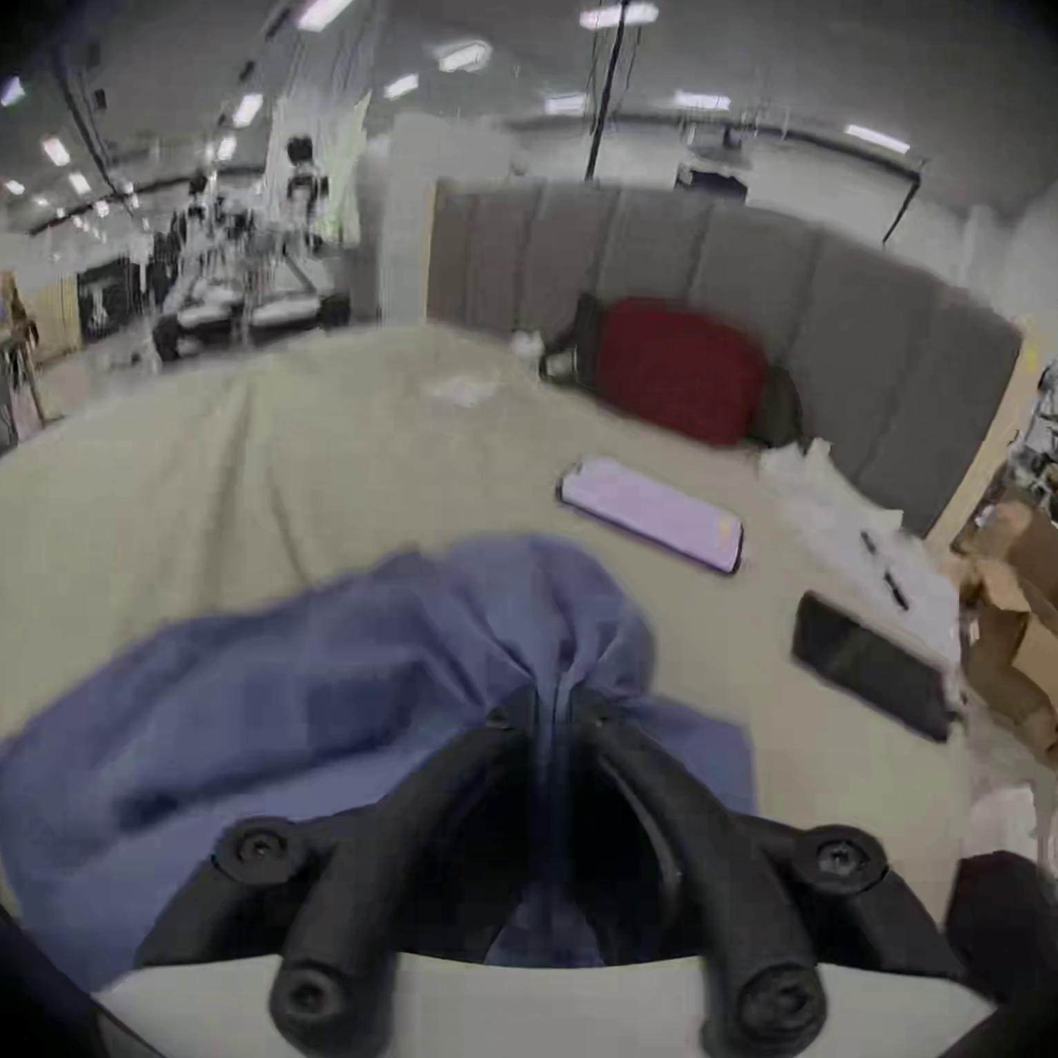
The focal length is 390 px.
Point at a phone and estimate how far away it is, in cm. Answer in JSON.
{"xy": [652, 510], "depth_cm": 30.3}
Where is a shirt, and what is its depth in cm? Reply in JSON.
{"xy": [322, 673], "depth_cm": 13.1}
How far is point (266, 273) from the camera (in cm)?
215.7
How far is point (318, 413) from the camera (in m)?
0.362
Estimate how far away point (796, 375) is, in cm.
43.3
